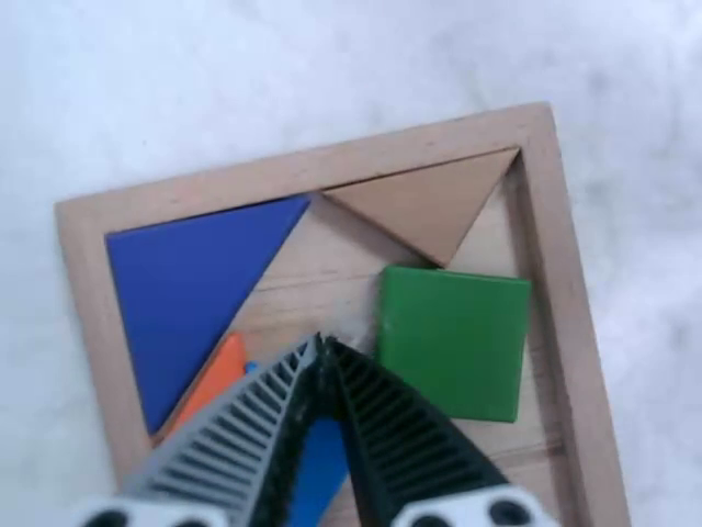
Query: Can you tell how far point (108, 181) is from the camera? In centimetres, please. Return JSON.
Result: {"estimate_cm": 11.3}
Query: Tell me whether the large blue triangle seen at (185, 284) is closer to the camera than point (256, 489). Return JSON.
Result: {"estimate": false}
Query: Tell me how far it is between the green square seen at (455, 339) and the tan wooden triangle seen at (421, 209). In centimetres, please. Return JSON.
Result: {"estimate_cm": 2.9}
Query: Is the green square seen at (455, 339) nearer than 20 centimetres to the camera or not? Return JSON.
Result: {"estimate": true}
